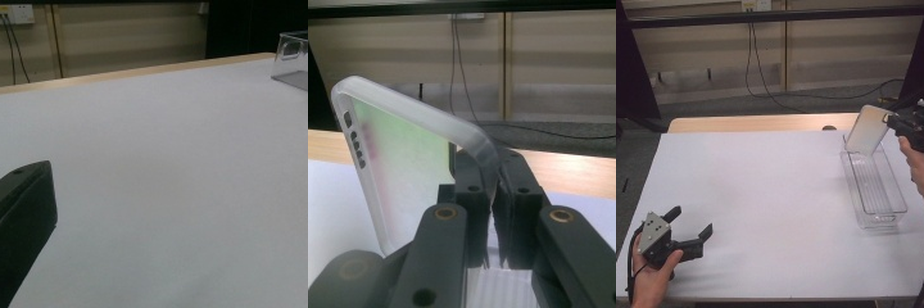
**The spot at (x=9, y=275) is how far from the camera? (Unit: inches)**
approximately 2.7 inches

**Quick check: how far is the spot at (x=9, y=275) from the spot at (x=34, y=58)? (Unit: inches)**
approximately 59.9 inches

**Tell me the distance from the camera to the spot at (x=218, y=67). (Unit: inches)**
approximately 20.8 inches

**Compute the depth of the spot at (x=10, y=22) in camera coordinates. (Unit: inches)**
approximately 49.1 inches

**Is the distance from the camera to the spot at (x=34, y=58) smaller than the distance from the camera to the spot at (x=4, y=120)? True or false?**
false

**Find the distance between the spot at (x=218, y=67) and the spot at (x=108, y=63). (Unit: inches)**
approximately 47.8 inches

